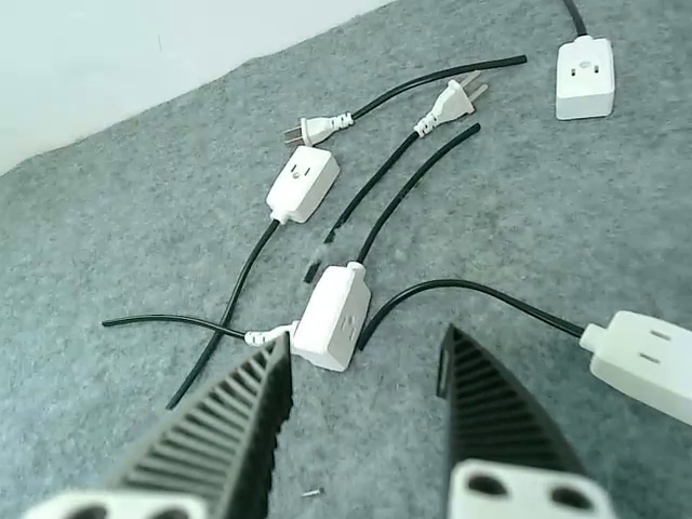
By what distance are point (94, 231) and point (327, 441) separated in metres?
0.281

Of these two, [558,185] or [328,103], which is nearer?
[558,185]

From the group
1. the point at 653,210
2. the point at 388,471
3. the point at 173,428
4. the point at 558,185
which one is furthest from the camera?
the point at 558,185

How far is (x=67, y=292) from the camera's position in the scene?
37.3 centimetres

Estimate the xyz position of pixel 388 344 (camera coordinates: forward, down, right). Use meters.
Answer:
(0.255, 0.044, 0.023)

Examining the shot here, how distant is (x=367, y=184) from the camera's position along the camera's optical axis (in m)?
0.317

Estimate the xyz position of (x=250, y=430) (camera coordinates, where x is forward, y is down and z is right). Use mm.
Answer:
(90, 31, -17)

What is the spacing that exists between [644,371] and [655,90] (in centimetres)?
18.3

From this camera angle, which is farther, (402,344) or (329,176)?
(329,176)

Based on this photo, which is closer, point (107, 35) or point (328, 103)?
point (328, 103)

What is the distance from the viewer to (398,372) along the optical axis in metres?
0.244

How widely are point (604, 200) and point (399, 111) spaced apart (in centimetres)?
15.6

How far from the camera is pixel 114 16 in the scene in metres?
0.416

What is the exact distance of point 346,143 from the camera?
354 mm

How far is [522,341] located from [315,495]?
12.1 cm

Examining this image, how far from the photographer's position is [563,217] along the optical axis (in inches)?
10.20

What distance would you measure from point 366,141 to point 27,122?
1.173ft

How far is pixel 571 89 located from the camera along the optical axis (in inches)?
11.15

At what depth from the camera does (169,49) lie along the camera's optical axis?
1.457ft

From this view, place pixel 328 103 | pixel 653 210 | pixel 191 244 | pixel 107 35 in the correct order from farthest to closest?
pixel 107 35 → pixel 328 103 → pixel 191 244 → pixel 653 210

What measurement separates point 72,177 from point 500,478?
493 mm

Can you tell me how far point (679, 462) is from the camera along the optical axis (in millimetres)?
185

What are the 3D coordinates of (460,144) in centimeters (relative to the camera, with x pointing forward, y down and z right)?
(31.4, -7.5, 7.5)
